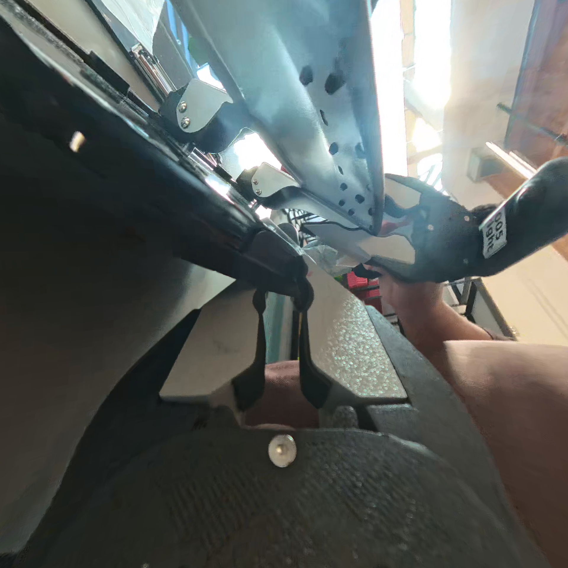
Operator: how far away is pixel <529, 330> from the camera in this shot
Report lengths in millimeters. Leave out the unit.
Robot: 2363
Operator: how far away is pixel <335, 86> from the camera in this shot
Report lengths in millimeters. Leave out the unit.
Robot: 90
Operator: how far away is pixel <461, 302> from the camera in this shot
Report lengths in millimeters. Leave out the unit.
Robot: 2595
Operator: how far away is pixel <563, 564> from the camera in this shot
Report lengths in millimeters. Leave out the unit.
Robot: 132
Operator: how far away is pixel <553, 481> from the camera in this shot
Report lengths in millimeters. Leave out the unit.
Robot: 156
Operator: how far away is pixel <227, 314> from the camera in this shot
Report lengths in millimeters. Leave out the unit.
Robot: 92
